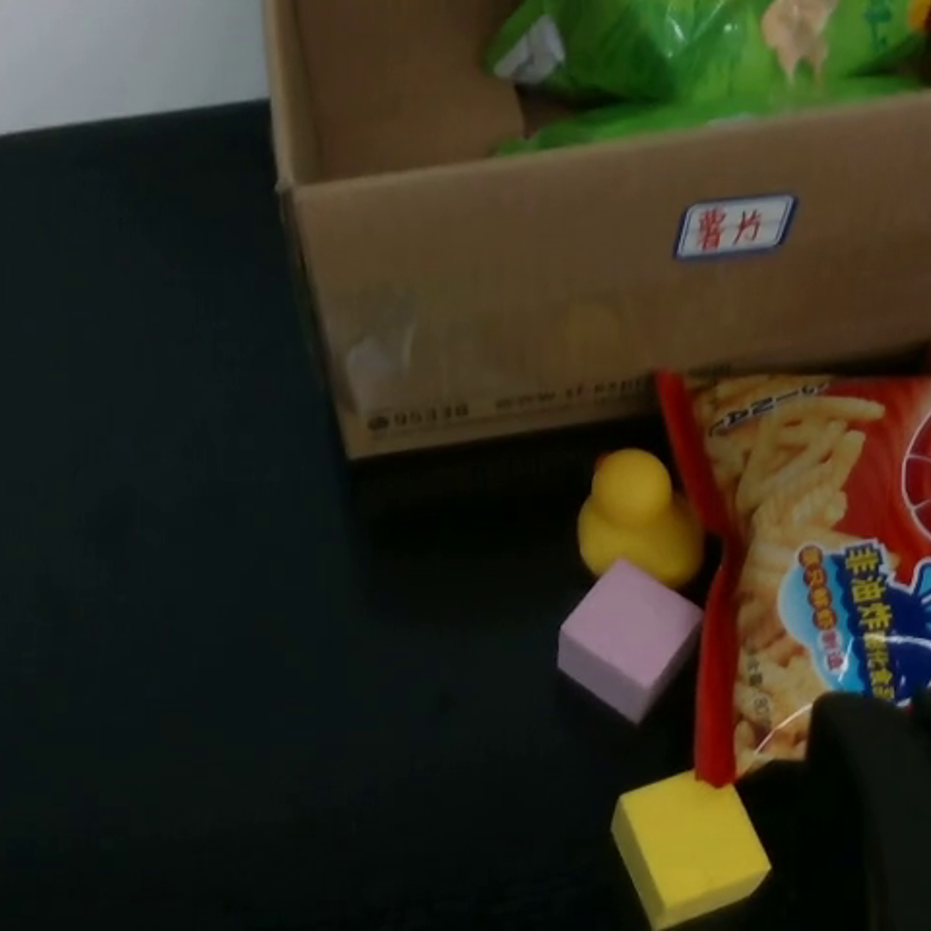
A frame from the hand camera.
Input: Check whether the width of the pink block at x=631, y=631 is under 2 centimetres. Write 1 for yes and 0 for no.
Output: 0
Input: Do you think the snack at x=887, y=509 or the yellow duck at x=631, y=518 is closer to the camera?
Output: The snack is in front.
